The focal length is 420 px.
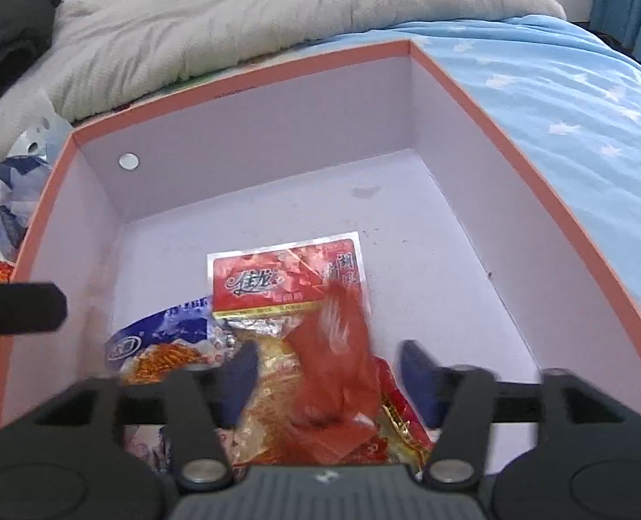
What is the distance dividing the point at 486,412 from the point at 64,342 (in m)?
0.271

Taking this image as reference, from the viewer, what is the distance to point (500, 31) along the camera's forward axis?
0.525 metres

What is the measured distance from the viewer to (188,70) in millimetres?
554

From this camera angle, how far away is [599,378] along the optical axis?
168 millimetres

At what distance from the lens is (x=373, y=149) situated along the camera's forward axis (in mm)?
391

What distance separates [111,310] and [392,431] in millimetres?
246

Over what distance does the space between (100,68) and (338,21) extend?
365 mm

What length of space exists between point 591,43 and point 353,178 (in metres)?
0.496

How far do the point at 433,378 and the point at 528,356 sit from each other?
193mm

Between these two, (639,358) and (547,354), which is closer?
(639,358)

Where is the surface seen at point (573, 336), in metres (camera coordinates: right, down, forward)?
(0.132, 0.041, 0.190)

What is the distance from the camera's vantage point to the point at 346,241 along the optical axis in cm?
29.6

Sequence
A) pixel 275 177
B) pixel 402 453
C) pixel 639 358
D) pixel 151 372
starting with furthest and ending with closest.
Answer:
pixel 275 177 → pixel 151 372 → pixel 402 453 → pixel 639 358

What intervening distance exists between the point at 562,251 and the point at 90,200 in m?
0.357

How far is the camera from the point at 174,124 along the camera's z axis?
1.091ft

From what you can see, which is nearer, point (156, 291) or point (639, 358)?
point (639, 358)

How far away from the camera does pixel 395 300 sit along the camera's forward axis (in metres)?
0.300

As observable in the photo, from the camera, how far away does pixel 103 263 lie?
0.333 metres

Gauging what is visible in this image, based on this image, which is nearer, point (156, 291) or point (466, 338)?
point (466, 338)

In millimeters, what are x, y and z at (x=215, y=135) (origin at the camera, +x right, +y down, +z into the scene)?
(-92, -108, 350)

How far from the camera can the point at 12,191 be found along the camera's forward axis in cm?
32.3

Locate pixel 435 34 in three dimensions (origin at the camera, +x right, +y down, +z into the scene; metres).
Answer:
(0.169, -0.334, 0.545)

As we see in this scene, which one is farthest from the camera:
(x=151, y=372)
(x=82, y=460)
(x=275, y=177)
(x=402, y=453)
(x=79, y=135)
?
(x=275, y=177)
